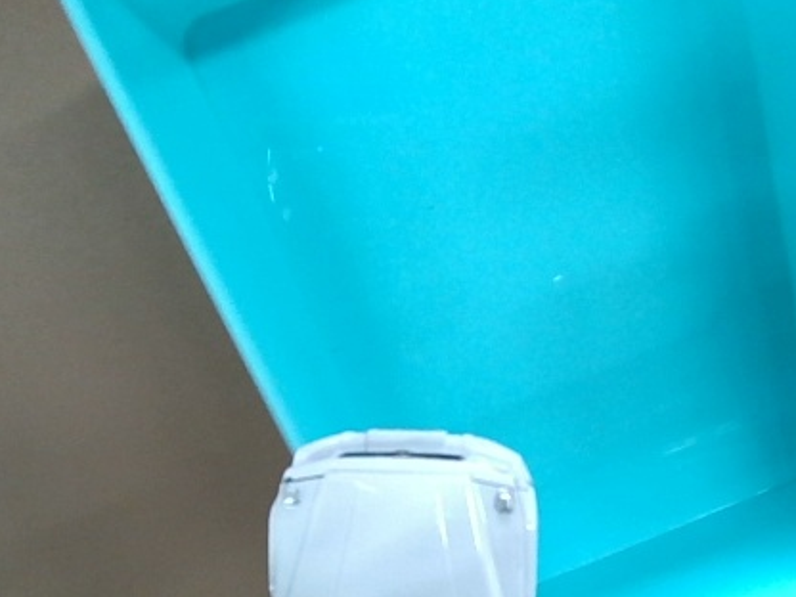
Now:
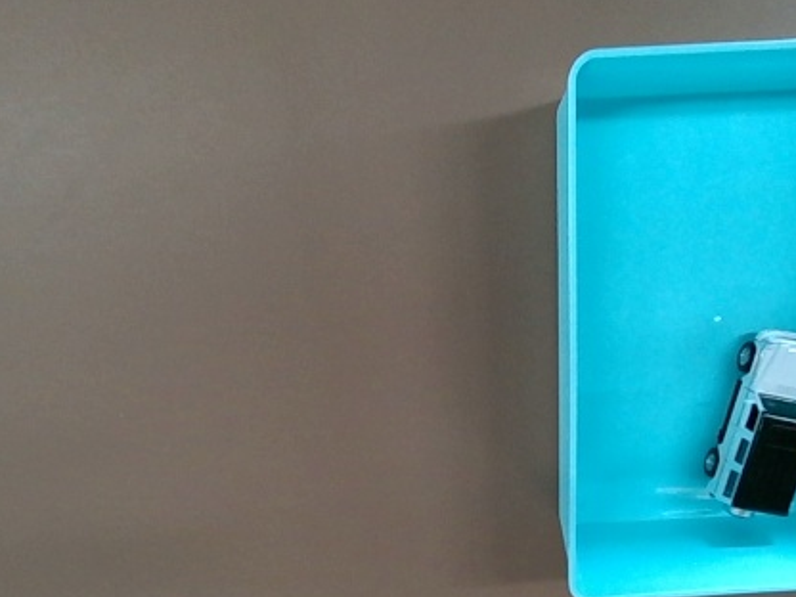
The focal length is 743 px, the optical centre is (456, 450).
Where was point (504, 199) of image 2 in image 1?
[165, 218]
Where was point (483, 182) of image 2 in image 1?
[121, 203]
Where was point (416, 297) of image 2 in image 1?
[105, 404]
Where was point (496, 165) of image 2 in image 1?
[128, 170]
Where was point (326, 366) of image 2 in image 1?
[26, 539]
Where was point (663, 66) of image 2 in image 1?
out of view
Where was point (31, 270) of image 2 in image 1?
out of view
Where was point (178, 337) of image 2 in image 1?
out of view
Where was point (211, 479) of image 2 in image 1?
out of view
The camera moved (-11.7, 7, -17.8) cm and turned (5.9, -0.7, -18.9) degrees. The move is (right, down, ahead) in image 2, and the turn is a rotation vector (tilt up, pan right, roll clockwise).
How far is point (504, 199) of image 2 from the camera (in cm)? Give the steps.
Match in image 1: (165, 218)
Lens distortion: small
With the camera's turn undone = (165, 218) rotated by (-5.9, 0.7, 18.9) degrees = (259, 223)
Parallax in x = 259 − 504 = -245 px
Pixels from centre = 259 − 456 = -197 px
Depth = (focal length × move right − pixels from centre × move ahead) / parallax = (743 × (-11.7) − (-197) × (-17.8)) / (-245) = (-8693.1 − 3506.6) / (-245) = -12199.7 / (-245) = 49.8 cm
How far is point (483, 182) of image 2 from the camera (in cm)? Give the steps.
Match in image 1: (121, 203)
Lens distortion: small
With the camera's turn undone = (121, 203) rotated by (-5.9, 0.7, 18.9) degrees = (225, 196)
Parallax in x = 225 − 483 = -258 px
Pixels from centre = 225 − 456 = -231 px
Depth = (focal length × move right − pixels from centre × move ahead) / parallax = (743 × (-11.7) − (-231) × (-17.8)) / (-258) = (-8693.1 − 4111.8) / (-258) = -12804.9 / (-258) = 49.6 cm
